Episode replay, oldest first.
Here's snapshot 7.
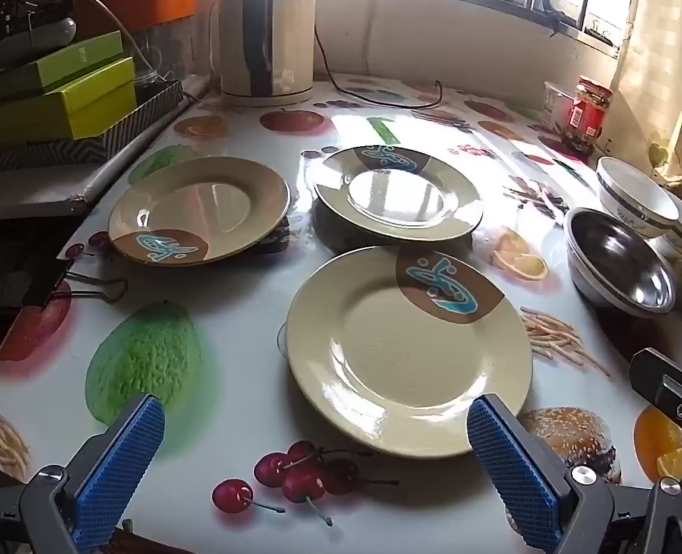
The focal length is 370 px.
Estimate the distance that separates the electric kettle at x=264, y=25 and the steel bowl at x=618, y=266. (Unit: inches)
18.3
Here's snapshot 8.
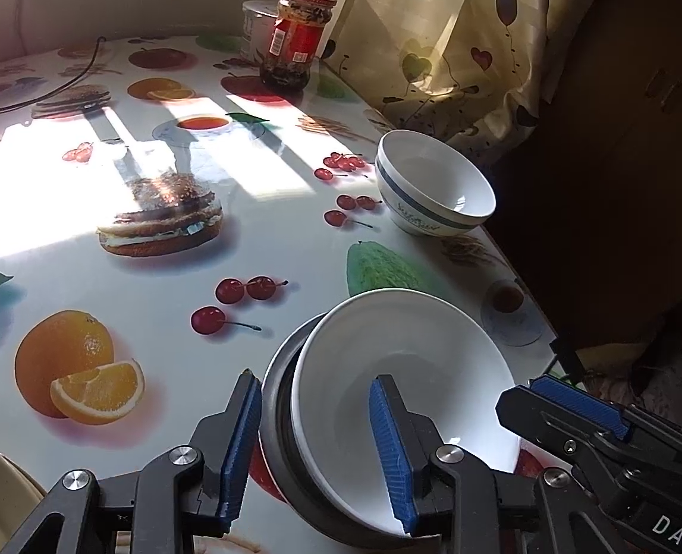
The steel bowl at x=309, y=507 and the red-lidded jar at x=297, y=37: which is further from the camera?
red-lidded jar
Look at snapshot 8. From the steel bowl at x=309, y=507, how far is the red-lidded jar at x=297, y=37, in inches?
17.5
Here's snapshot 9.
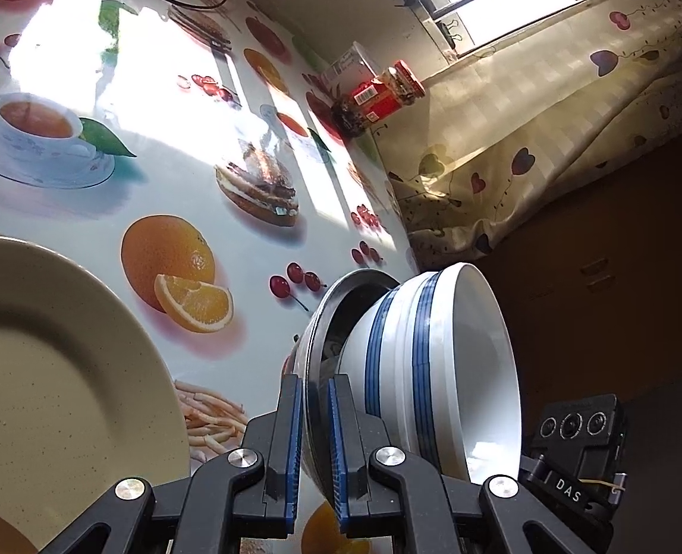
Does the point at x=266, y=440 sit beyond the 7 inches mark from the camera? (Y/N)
N
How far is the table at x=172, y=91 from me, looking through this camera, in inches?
9.7
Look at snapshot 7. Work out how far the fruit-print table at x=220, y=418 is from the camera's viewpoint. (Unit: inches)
6.8
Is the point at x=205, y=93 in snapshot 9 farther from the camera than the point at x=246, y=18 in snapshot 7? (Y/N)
N
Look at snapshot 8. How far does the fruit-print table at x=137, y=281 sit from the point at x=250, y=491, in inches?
5.6
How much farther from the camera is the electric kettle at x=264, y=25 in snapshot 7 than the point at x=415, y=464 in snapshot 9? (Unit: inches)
11.1
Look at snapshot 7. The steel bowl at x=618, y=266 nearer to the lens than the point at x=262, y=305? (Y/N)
N
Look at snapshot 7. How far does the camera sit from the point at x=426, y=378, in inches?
7.8
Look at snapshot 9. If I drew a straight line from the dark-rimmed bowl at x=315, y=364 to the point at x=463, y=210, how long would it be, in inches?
29.8
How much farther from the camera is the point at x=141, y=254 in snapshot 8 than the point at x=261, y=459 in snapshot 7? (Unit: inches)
2.2
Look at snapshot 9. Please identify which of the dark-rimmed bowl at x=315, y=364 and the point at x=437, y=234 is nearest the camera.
dark-rimmed bowl at x=315, y=364
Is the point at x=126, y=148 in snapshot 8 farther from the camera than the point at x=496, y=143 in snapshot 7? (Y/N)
N
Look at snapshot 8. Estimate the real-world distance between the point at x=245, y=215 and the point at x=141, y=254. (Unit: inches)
3.4
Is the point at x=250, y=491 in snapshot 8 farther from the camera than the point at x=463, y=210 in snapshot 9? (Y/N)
N
